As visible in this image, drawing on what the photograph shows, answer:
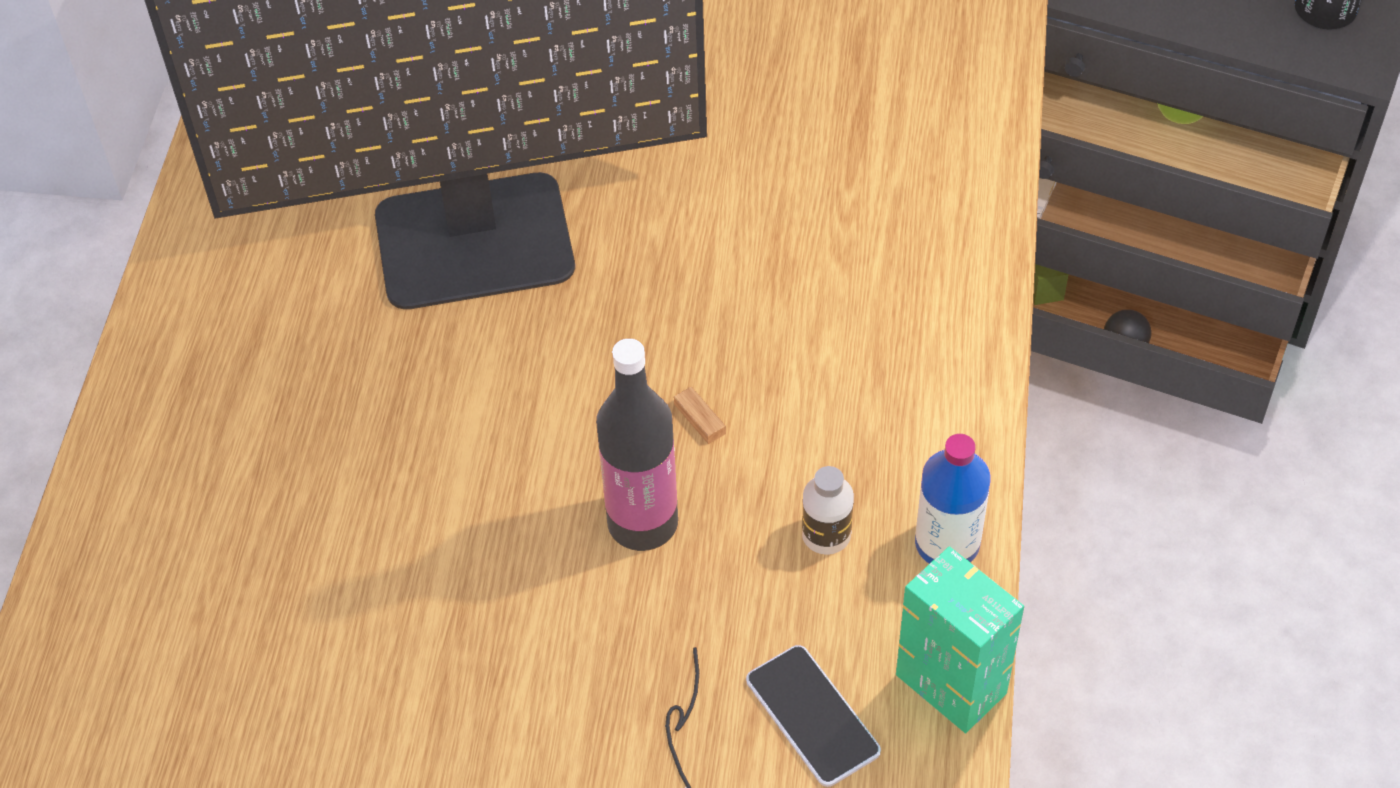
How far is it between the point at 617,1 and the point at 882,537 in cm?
62.8

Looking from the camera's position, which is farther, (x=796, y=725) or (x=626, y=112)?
(x=626, y=112)

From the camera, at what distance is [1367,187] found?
11.047 feet

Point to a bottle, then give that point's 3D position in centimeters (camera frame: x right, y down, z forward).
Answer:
(827, 511), at (13.0, 12.0, 218.6)

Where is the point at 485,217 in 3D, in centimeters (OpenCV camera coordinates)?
(-24.9, -20.5, 248.5)

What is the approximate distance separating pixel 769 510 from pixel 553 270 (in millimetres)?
406

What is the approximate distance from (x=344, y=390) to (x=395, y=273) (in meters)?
0.17

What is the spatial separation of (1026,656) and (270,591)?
1119mm

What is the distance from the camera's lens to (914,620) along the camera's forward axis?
2050mm

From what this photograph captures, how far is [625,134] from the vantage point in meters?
2.40

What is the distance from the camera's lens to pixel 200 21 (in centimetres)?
214.8

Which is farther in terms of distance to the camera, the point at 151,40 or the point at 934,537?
the point at 151,40

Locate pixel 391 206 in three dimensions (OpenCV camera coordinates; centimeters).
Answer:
(-36.5, -22.2, 253.0)

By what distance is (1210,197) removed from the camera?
9.380ft

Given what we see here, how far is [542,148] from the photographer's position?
94.33 inches

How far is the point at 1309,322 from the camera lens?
10.295 ft

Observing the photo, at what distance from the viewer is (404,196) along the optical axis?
2.54m

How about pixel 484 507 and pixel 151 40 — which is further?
pixel 151 40
